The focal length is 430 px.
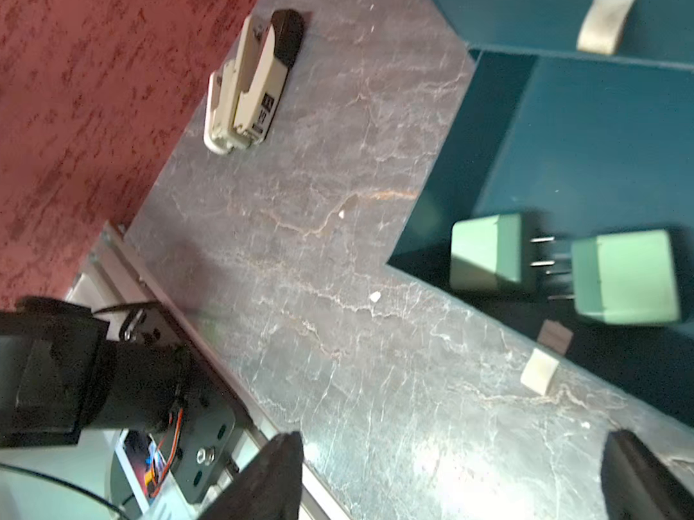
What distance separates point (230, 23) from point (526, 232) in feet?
1.910

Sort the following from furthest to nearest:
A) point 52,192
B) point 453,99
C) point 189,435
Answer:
1. point 52,192
2. point 189,435
3. point 453,99

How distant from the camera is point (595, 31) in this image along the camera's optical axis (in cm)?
12.8

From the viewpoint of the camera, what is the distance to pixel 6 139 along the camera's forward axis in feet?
1.881

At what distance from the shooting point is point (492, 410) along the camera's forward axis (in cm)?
24.1

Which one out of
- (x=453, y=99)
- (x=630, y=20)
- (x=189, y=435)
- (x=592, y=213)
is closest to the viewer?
(x=630, y=20)

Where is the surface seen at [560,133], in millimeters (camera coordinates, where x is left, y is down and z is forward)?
(-135, -75, 246)

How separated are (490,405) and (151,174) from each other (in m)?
0.584

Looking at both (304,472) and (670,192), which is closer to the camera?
(670,192)

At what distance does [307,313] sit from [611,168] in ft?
0.801

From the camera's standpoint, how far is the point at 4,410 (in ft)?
1.036

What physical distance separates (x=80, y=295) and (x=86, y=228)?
0.082m

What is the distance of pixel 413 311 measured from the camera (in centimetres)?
29.5

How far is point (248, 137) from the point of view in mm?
480

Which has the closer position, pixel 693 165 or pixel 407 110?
pixel 693 165

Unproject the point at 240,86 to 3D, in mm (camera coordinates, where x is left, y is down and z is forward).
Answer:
(107, -174, 481)

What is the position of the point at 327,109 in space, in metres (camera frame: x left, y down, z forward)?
(0.016, -0.137, 0.421)

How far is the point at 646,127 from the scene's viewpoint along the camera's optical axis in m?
0.210

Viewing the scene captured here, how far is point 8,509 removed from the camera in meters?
0.573

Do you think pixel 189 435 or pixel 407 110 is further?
pixel 189 435

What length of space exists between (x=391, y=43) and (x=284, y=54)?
139 mm

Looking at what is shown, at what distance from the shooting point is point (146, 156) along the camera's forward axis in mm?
661

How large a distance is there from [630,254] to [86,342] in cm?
36.1
